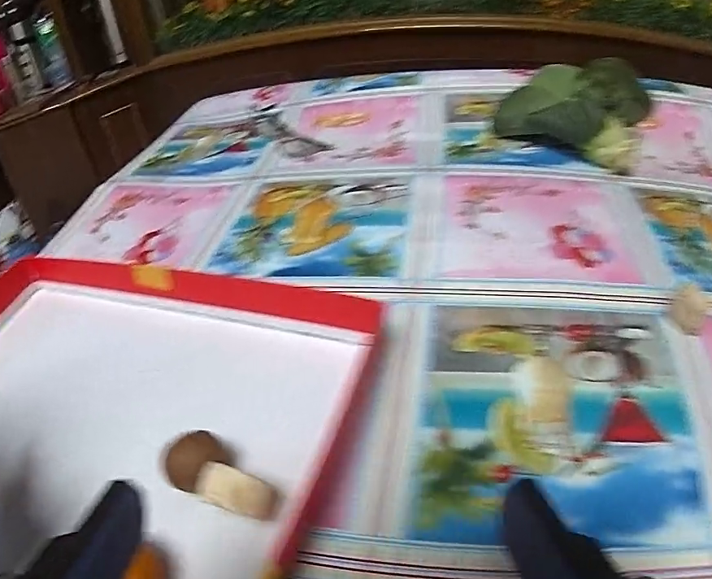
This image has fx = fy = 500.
Input: is there a leafy green vegetable here
Output: yes
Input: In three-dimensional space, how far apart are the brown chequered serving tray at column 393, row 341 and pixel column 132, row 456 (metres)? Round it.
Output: no brown chequered serving tray in view
Input: What is the true 3D distance from the brown-capped mushroom at column 213, row 467 to pixel column 449, row 467 (metres)? Round it.
Output: 0.09
